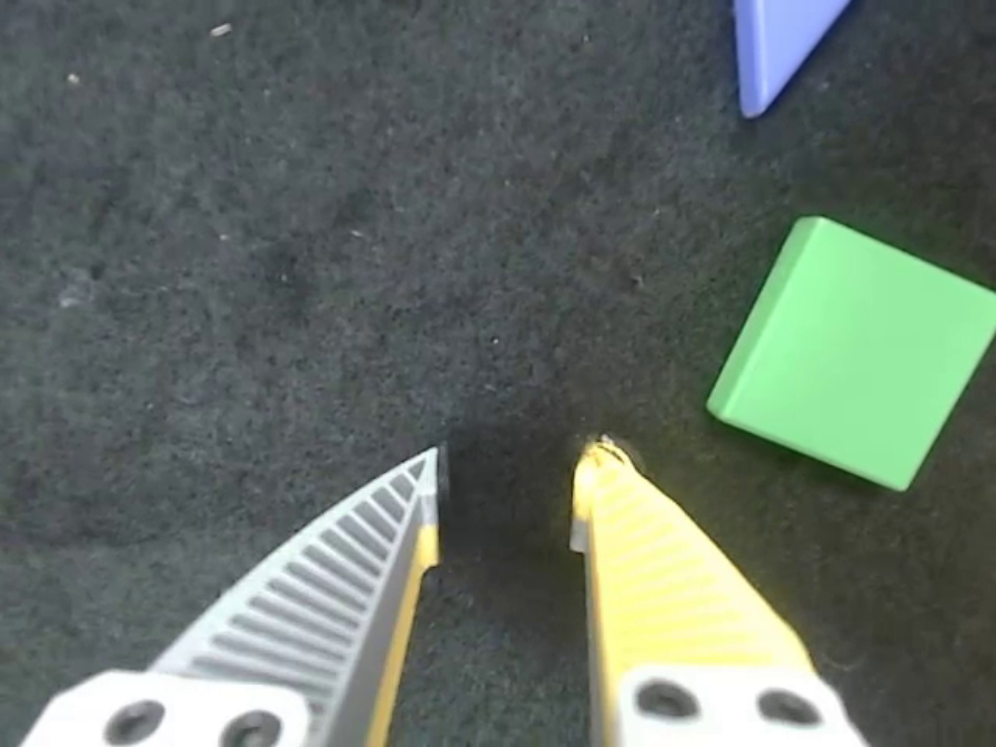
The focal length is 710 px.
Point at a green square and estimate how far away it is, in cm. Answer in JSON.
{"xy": [853, 349], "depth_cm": 12.6}
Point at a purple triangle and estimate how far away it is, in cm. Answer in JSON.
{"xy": [783, 42], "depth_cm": 11.8}
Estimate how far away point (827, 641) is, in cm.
14.7
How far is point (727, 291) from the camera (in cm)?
13.3
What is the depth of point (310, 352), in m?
0.14
